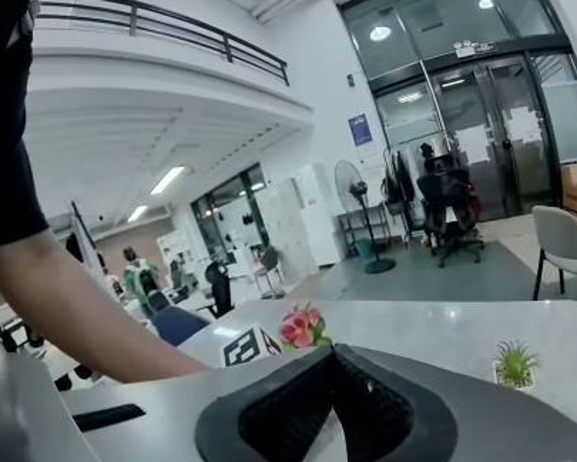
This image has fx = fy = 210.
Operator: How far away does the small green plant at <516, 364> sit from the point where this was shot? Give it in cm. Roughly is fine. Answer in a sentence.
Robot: Relative to the camera, the small green plant at <516, 364> sits at a depth of 15 cm.
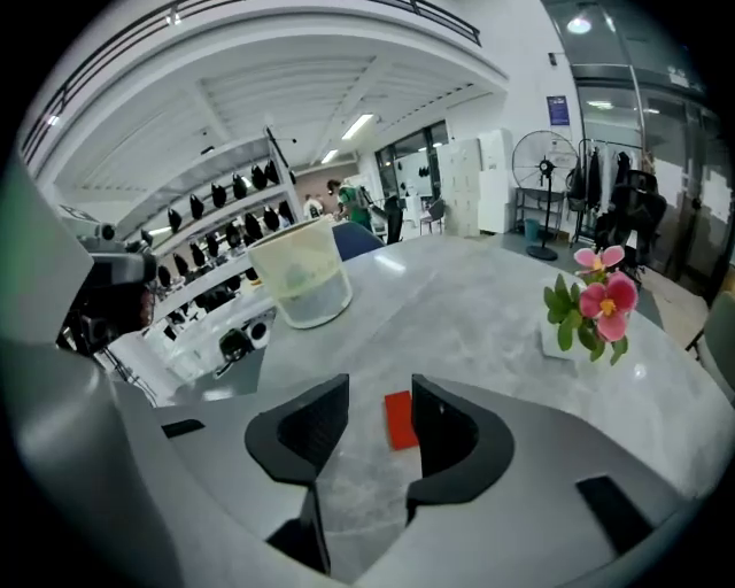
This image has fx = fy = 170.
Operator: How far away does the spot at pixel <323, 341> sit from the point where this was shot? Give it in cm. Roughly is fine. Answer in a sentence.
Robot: Relative to the camera, the spot at pixel <323, 341> sits at a depth of 30 cm.
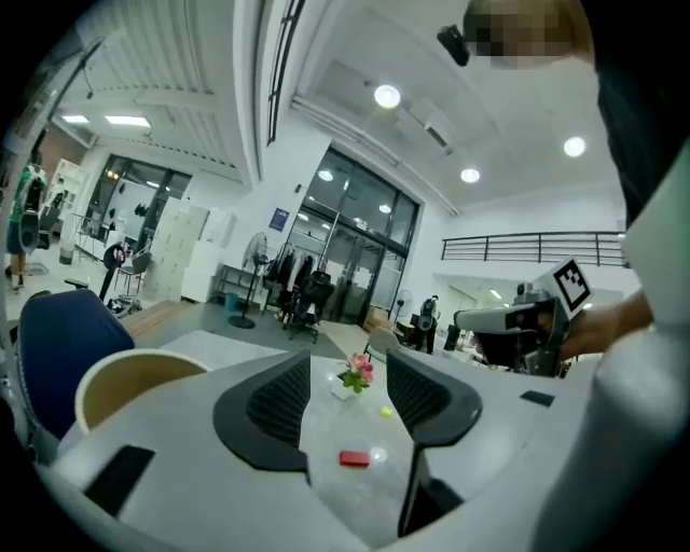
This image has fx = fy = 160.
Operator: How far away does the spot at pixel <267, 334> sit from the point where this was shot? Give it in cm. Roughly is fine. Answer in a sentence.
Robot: Relative to the camera, the spot at pixel <267, 334> sits at a depth of 219 cm.
